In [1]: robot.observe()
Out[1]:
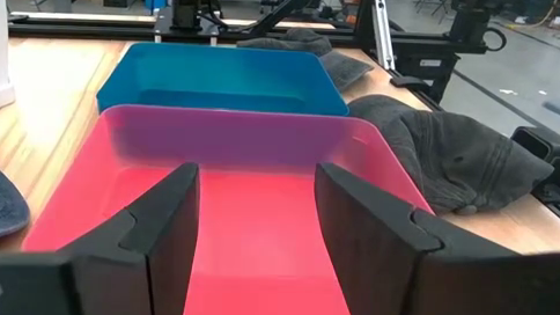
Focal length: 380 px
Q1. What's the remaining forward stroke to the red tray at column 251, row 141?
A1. 242 mm in the pointing direction.

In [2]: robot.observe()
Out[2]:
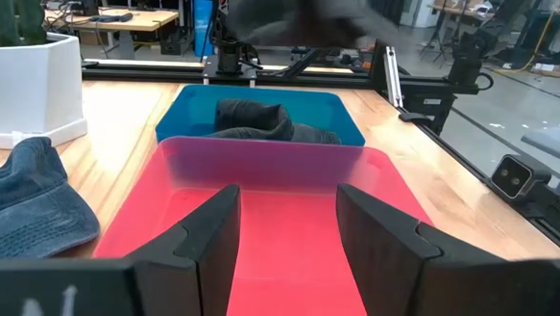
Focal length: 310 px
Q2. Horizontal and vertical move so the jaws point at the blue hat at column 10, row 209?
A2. Approximately 237 mm left and 93 mm down.

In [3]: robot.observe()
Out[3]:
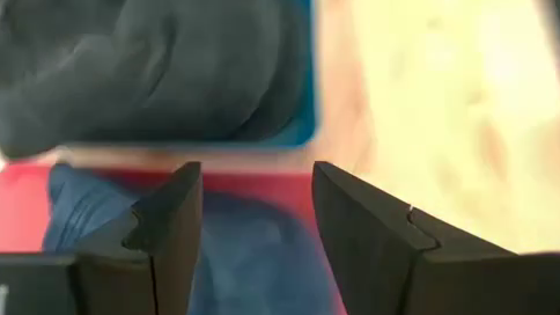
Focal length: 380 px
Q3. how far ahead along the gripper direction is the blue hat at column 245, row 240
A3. 103 mm in the pointing direction.

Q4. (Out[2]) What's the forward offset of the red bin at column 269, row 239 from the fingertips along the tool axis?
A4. 167 mm.

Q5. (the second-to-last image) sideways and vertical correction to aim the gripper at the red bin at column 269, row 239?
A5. You'd go 3 mm left and 141 mm down.

